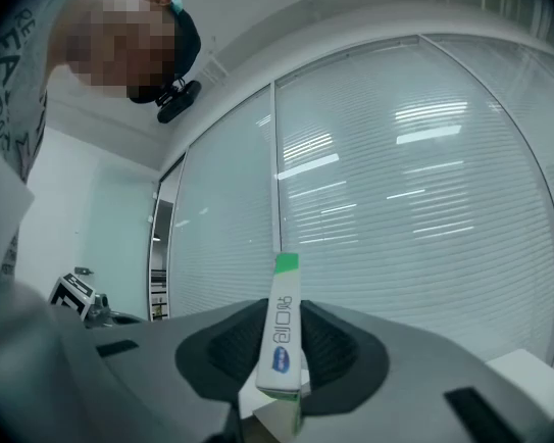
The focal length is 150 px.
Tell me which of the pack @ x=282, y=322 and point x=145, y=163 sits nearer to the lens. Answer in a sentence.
Comparing how far the pack @ x=282, y=322 and point x=145, y=163 are from the camera, the nearer is the pack @ x=282, y=322.

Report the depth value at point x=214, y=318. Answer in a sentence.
From the viewpoint of this photo, point x=214, y=318 is 7.1 cm away.

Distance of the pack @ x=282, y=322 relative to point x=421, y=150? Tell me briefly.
Straight-line distance, point x=421, y=150 to the pack @ x=282, y=322: 62.5 cm.

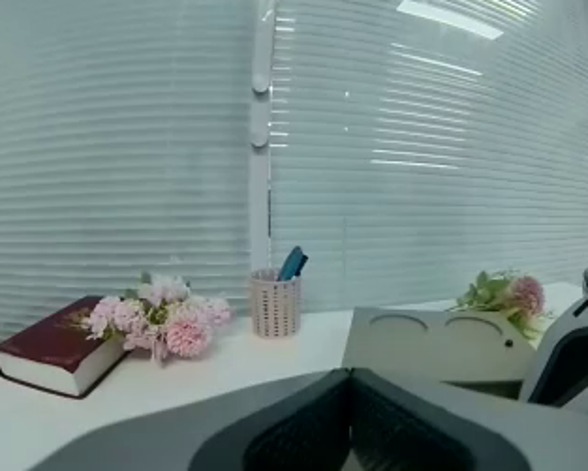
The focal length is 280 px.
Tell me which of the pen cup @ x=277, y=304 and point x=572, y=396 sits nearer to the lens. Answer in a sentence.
Comparing how far the pen cup @ x=277, y=304 and point x=572, y=396 are from the camera, the nearer is point x=572, y=396.

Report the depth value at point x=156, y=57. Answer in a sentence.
From the viewpoint of this photo, point x=156, y=57 is 46.4 cm away.

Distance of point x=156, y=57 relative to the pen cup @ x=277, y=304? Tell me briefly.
Straight-line distance, the pen cup @ x=277, y=304 to point x=156, y=57: 49.0 cm.

